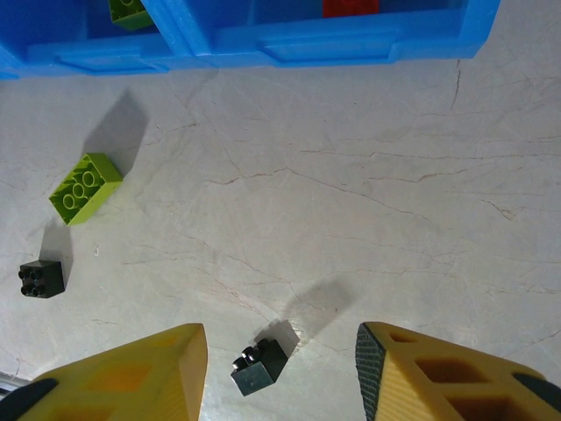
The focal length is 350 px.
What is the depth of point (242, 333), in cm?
28.5
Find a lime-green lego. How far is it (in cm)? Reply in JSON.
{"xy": [90, 183], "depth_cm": 29.4}
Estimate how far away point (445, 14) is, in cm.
15.6
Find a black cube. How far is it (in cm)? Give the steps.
Location: (41, 276)
Endpoints: (38, 260), (44, 297)
Apparent size = √((44 - 38)² + (297 - 260)²) = 37 px
Actual size ≈ 3.7 cm
Depth = focal length × actual size / apparent size = 350 × 3.7 / 37 = 35.0 cm
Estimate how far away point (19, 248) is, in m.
0.361
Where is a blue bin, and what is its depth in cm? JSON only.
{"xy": [287, 39], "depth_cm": 18.2}
